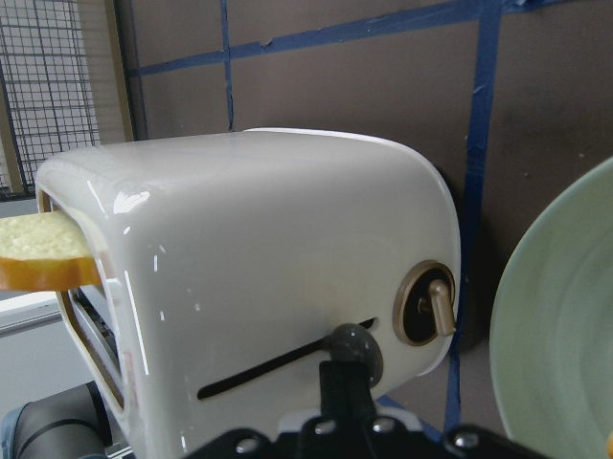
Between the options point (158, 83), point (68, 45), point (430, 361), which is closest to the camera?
point (430, 361)

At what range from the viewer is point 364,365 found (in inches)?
5.96

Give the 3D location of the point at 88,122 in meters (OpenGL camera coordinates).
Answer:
(-0.375, 0.174, -0.741)

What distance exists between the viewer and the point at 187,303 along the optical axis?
0.144m

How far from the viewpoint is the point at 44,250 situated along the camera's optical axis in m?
0.183

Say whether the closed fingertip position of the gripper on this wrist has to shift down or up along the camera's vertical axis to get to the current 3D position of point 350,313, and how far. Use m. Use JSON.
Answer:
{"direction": "up", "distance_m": 0.025}

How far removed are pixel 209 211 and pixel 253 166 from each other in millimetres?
33

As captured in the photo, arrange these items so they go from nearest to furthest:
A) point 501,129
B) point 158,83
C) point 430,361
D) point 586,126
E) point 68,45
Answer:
point 586,126
point 501,129
point 430,361
point 158,83
point 68,45

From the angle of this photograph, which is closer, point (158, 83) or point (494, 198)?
point (494, 198)

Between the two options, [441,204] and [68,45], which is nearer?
[441,204]

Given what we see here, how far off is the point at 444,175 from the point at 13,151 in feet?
1.778

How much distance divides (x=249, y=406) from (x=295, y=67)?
0.232 m

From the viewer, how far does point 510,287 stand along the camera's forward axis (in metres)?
0.185

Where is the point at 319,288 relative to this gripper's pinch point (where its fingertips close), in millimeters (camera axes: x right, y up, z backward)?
(-8, 36, -10)

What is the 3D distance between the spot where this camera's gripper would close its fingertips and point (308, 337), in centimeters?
2.3

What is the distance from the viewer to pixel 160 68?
1.659ft

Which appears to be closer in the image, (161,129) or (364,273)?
(364,273)

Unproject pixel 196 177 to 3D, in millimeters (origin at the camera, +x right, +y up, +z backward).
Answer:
(-43, 19, -166)

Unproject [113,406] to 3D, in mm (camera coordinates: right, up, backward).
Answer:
(-94, -85, -208)

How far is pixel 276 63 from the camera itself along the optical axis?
328mm

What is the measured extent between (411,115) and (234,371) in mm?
161

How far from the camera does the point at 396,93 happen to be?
0.244 meters

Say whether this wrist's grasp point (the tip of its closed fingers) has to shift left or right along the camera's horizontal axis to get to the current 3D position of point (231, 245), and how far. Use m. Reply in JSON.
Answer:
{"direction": "left", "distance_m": 0.039}

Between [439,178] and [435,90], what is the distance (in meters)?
0.046

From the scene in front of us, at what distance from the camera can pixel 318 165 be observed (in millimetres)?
188

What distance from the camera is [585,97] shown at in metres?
0.170

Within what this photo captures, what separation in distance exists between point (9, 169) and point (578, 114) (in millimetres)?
605
